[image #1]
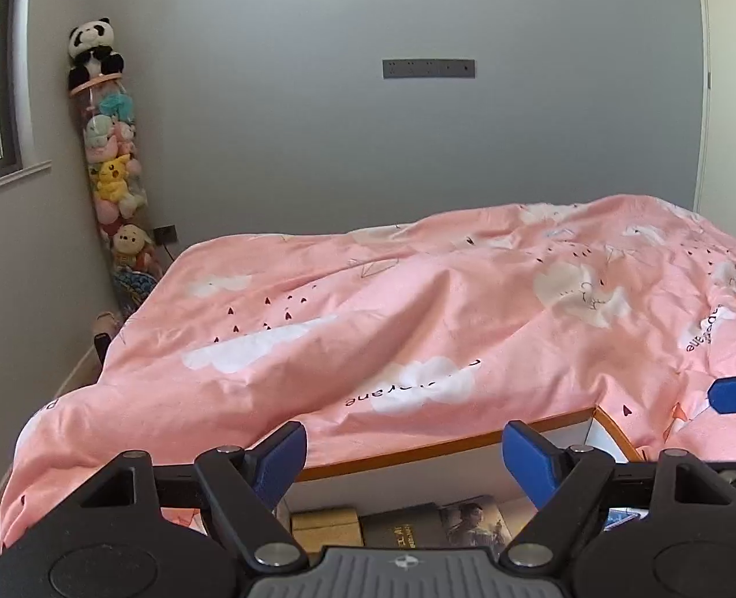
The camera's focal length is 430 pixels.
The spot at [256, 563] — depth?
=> The spot at [256, 563] sits about 5.6 cm away.
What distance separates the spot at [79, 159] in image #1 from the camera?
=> I'd say 149.2 cm.
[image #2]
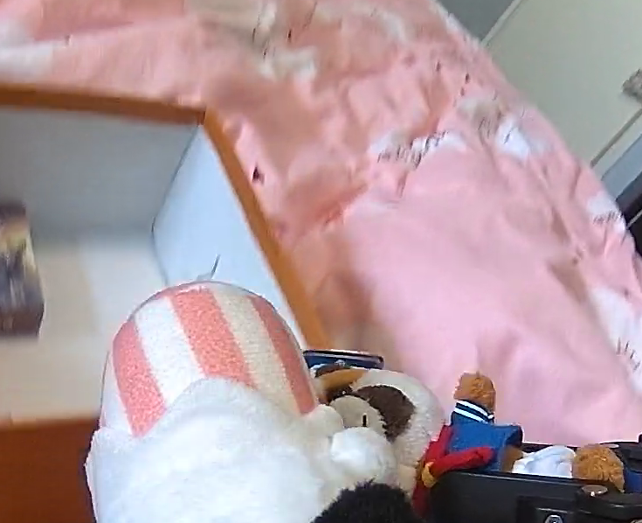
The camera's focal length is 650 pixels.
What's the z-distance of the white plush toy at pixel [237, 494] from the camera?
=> That's 10.9 cm.
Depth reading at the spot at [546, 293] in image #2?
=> Approximately 43.6 cm.
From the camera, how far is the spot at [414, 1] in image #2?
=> Around 133.1 cm.
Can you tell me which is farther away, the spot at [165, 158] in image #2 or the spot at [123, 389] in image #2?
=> The farther one is the spot at [165, 158] in image #2.
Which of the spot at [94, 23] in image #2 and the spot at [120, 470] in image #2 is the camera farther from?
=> The spot at [94, 23] in image #2, by depth.
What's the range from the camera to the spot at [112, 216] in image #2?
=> Looks like 41.6 cm.
